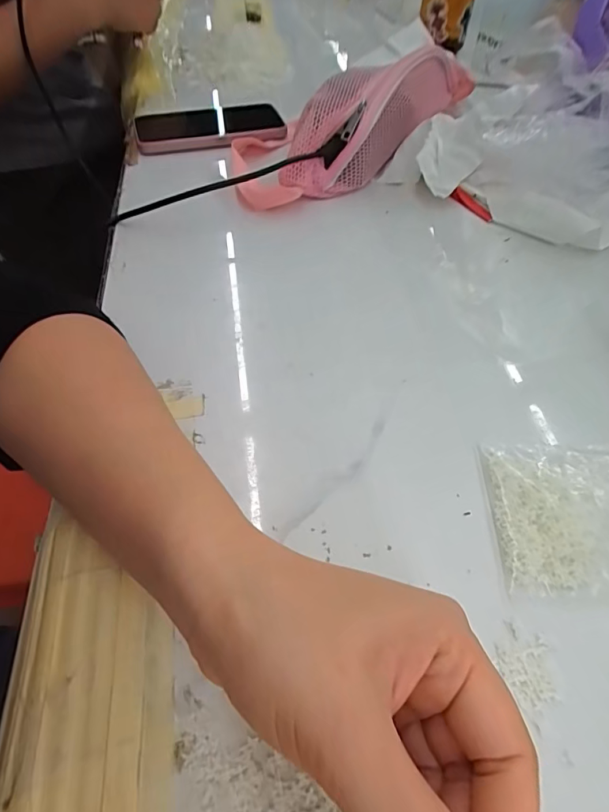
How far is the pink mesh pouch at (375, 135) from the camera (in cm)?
45.6
